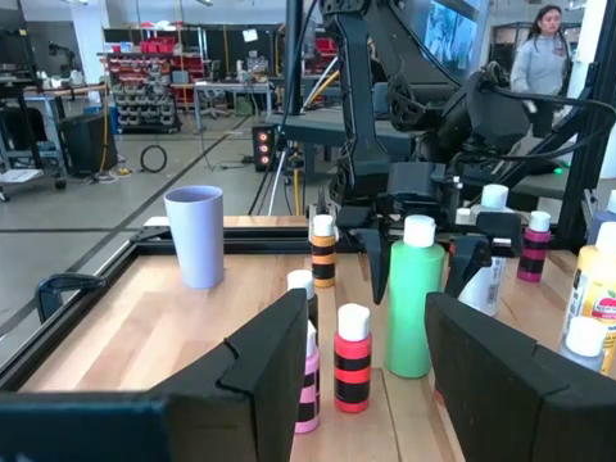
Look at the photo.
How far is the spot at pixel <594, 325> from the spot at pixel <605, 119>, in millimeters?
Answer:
roughly 422mm
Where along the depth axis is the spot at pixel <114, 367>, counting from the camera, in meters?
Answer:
roughly 0.442m
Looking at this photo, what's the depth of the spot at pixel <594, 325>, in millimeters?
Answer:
roughly 322mm
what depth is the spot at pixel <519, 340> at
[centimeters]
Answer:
roughly 7.4cm
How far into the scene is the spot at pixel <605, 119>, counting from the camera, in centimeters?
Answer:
roughly 59.5cm
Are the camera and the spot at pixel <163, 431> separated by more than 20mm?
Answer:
yes
